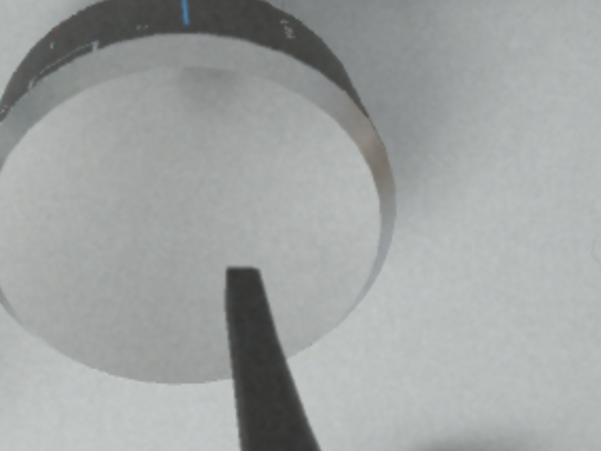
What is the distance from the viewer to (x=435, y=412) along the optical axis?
24.7cm

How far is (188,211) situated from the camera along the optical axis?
0.15m

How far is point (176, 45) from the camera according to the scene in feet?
0.43

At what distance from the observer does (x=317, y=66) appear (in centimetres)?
14.3

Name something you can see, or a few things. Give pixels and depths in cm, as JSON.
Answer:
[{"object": "can", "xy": [178, 182], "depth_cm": 14.5}]
